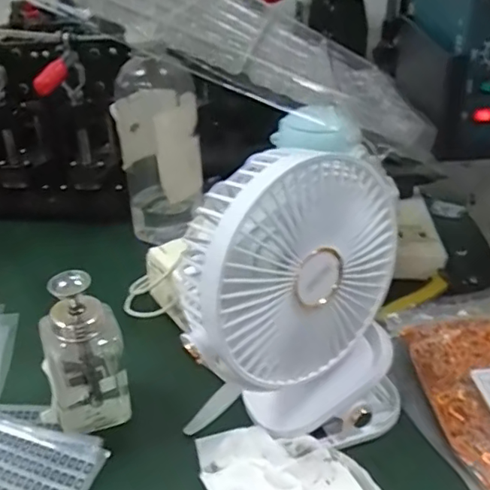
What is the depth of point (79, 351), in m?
0.38
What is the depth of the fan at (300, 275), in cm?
36.5
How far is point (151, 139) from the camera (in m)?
0.58
